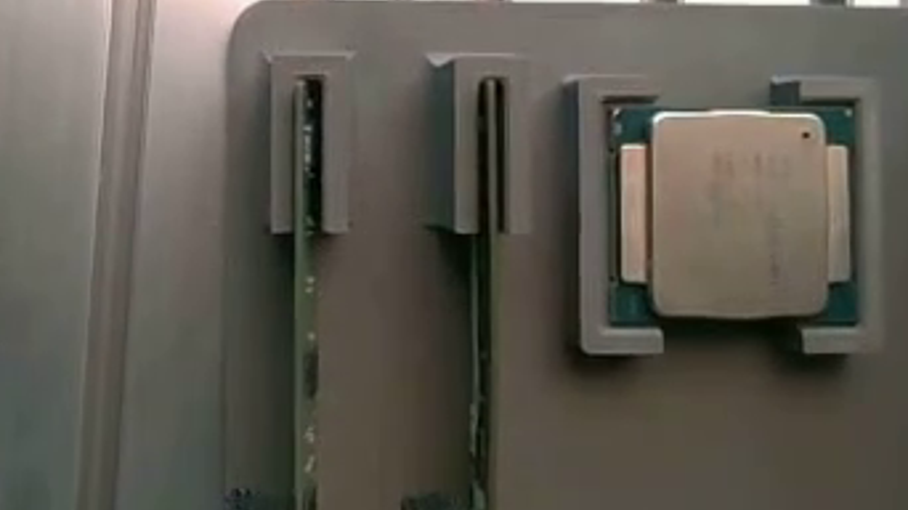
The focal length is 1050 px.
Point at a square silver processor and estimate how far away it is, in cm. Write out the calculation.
Pixel: (736, 173)
Opposite edges: (739, 112), (739, 317)
Span in pixels = 317 − 112 = 205 px
Physical span ≈ 4.2 cm
Depth = focal length × physical span / span in pixels = 1050 × 4.2 / 205 = 21.5 cm
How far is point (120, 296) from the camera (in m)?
0.232
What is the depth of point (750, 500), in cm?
22.8
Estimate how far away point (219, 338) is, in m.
0.230
